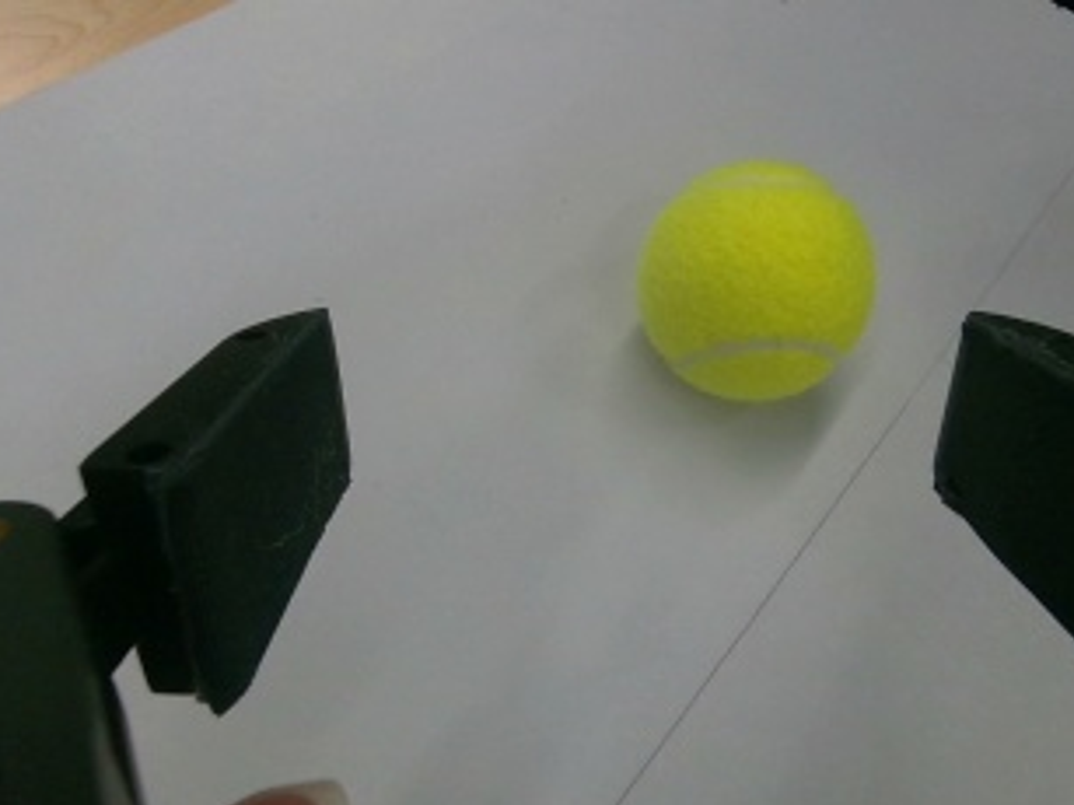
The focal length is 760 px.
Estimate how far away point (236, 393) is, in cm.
7.9
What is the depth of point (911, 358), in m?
0.26
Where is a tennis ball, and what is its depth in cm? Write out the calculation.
Pixel: (757, 260)
Edges: (757, 162), (757, 400)
Span in the image = 400 - 162 = 238 px
Physical span ≈ 6.4 cm
Distance = focal length * physical span / span in the image = 760 * 6.4 / 238 = 20.4 cm
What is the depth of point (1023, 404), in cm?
8.6
